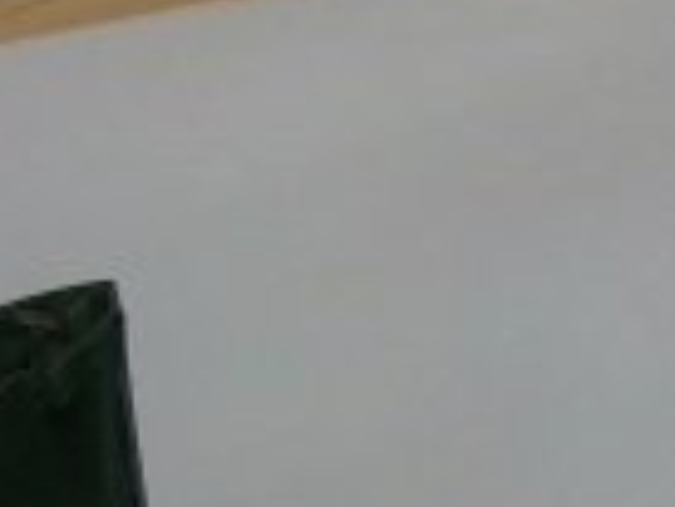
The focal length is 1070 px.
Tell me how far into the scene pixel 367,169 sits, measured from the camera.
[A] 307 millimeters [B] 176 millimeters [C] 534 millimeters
A
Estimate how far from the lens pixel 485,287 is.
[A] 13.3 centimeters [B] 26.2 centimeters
B
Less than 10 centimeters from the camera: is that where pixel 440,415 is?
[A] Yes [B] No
B
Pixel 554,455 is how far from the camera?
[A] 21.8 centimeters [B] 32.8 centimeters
A
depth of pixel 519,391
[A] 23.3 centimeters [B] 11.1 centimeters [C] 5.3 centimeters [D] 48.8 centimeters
A
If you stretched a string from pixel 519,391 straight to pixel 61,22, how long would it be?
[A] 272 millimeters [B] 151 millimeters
A
